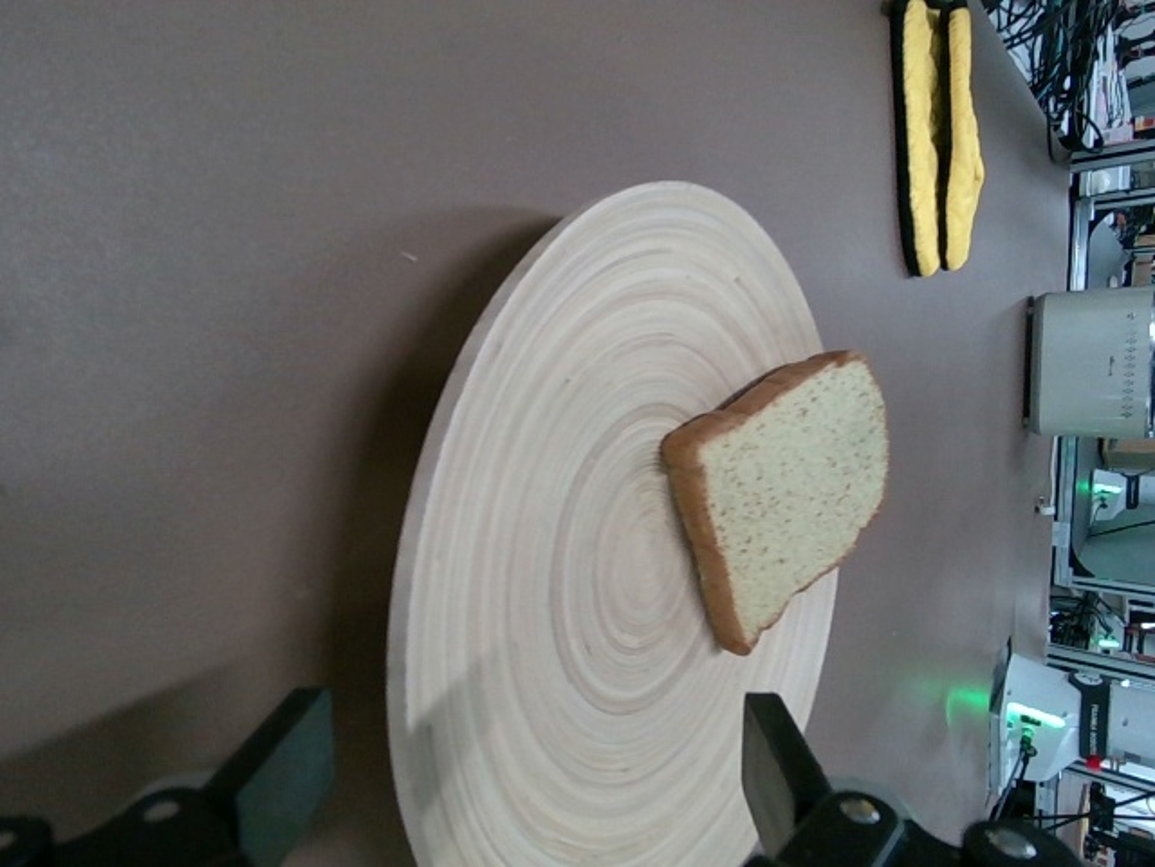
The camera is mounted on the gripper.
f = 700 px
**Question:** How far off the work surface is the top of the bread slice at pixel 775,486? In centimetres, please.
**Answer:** Its top is 6.0 centimeters up.

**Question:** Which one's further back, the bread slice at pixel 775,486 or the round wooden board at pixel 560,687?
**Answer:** The more distant is the bread slice.

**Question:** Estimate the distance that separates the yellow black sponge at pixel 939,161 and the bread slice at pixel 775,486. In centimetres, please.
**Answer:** roughly 44.5 centimeters

